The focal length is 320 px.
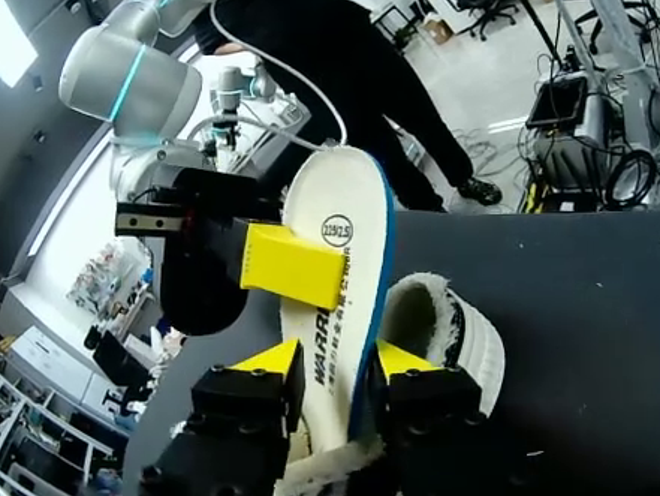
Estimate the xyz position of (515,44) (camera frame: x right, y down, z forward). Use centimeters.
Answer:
(158.6, -171.7, 194.0)

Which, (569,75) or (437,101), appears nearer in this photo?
(569,75)

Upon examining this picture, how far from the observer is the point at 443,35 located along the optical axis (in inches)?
127.27

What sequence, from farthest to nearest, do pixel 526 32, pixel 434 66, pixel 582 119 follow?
pixel 434 66 → pixel 526 32 → pixel 582 119

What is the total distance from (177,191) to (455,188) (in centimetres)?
153.7

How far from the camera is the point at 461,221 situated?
0.739 feet

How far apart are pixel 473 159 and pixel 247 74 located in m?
1.23

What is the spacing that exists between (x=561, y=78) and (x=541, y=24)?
372 millimetres

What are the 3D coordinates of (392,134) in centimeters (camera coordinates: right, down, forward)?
(24.4, -44.1, 115.9)

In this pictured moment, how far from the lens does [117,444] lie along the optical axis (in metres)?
2.43

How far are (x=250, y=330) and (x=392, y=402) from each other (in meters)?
0.34

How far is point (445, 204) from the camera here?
4.899 ft

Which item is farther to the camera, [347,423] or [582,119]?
[582,119]

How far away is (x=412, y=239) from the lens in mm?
260

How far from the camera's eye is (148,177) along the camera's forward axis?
0.756 ft

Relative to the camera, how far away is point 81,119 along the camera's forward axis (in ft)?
10.31

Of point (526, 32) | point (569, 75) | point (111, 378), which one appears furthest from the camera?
point (111, 378)

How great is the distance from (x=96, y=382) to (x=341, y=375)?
4802mm

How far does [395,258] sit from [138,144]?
281 mm

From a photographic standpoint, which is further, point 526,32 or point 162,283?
point 526,32

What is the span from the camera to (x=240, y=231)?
0.444 ft

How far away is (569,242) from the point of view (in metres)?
0.14

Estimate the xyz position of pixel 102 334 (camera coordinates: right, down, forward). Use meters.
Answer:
(-2.527, 1.008, 2.765)
